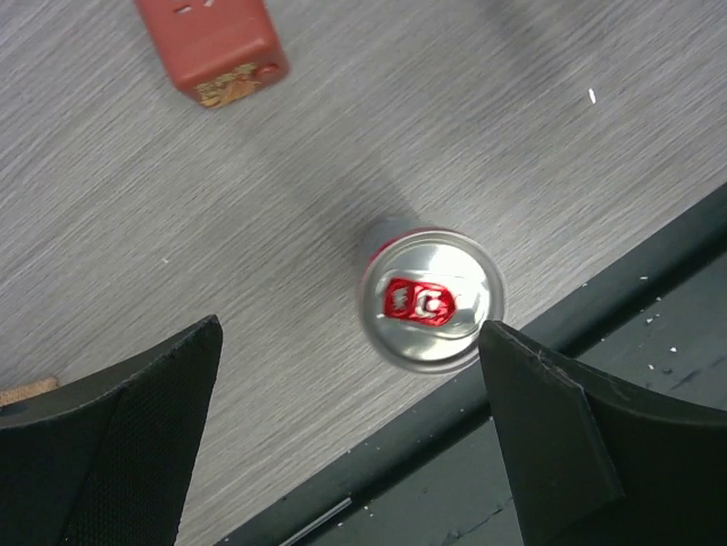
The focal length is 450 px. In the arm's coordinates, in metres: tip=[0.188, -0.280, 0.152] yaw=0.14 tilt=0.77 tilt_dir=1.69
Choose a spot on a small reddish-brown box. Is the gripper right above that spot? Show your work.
Small reddish-brown box: at (210, 46)
Where the gripper would land: (352, 281)
Error right in the image ≈ -0.067 m
Error up in the image ≈ 0.120 m
Image right, in the arm's axes = (cos(yaw), sin(yaw)) = (cos(0.14), sin(0.14)) = (0.990, 0.140)
Image up, in the arm's axes = (-sin(yaw), cos(yaw)) = (-0.140, 0.990)
Move = error right × image right + error up × image up = -0.067 × (0.990, 0.140) + 0.120 × (-0.140, 0.990) = (-0.083, 0.109) m
Target = tip + move = (0.188, -0.280) + (-0.083, 0.109) = (0.105, -0.171) m
Distance to move = √((-0.083)² + 0.109²) = 0.137 m
Lined up (within 0.02 m)? 0.137 ≥ 0.02, so no
